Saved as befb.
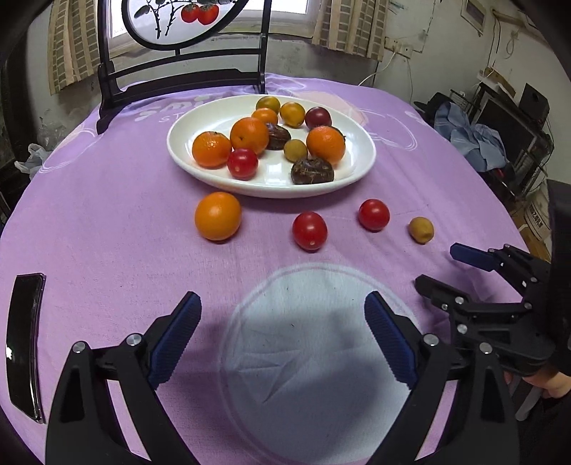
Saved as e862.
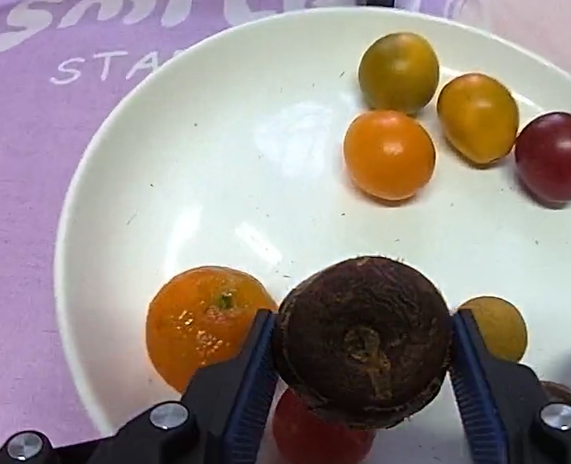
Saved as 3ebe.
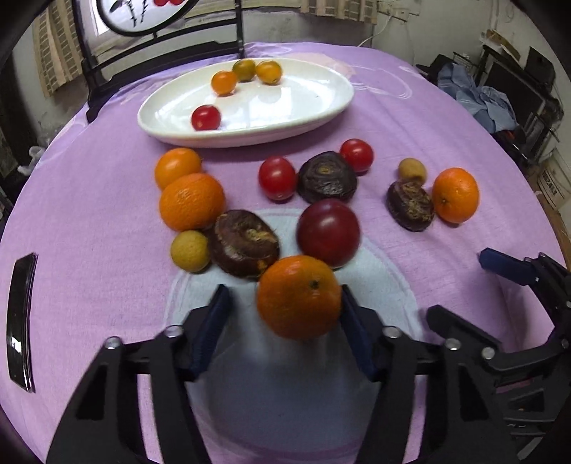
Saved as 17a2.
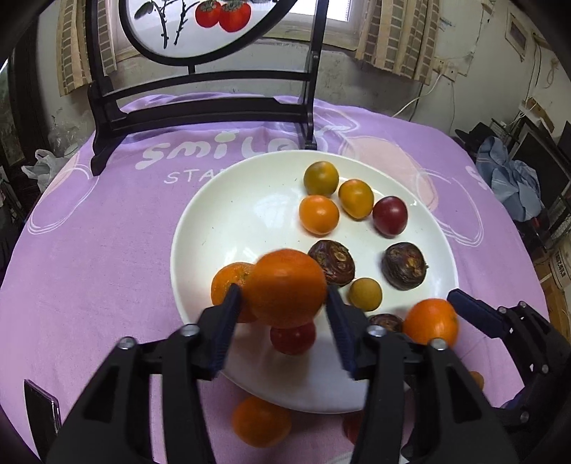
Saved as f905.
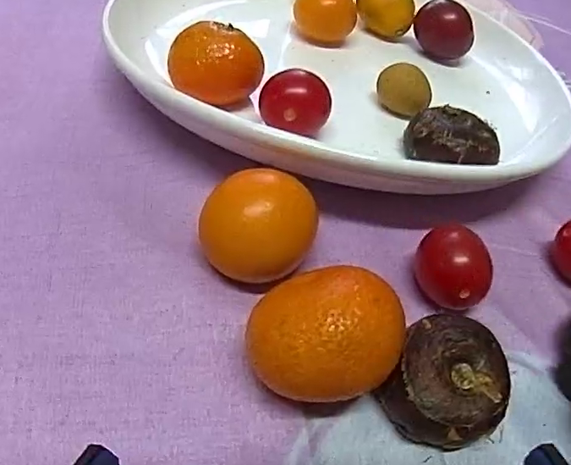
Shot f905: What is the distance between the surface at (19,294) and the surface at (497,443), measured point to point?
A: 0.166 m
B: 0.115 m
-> A: 0.166 m
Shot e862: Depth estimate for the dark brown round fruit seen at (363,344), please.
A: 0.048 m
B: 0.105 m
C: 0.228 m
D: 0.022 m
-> B: 0.105 m
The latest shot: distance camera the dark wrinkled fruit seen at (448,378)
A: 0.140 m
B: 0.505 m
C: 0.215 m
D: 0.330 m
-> A: 0.140 m
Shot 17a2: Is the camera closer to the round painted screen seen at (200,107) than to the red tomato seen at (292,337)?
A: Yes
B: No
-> B: No
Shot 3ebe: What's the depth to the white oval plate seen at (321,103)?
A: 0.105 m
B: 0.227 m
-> B: 0.227 m
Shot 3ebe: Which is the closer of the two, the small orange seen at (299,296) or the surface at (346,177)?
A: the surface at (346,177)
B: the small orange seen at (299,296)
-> B: the small orange seen at (299,296)
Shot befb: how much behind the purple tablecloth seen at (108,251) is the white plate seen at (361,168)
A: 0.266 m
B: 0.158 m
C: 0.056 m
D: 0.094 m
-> C: 0.056 m
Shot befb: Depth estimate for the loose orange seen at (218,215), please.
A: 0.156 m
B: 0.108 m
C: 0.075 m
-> A: 0.156 m
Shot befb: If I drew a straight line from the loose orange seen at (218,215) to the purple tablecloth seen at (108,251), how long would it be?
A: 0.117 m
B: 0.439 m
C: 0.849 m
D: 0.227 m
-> A: 0.117 m
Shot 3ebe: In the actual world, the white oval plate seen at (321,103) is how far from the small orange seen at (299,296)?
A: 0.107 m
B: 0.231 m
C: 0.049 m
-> B: 0.231 m
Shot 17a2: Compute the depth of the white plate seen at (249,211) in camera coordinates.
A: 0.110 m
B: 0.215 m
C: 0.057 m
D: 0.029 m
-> B: 0.215 m
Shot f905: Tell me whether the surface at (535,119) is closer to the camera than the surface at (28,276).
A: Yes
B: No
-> B: No
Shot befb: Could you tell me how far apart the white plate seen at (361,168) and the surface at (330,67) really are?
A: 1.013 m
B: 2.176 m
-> A: 1.013 m
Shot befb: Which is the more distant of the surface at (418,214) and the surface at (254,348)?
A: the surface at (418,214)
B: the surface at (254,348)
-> A: the surface at (418,214)
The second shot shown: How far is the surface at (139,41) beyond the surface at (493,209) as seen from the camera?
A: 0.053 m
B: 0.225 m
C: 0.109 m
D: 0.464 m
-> A: 0.053 m
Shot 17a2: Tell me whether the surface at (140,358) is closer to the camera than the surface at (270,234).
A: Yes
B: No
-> A: Yes
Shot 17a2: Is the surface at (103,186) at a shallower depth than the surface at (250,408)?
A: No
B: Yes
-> A: No
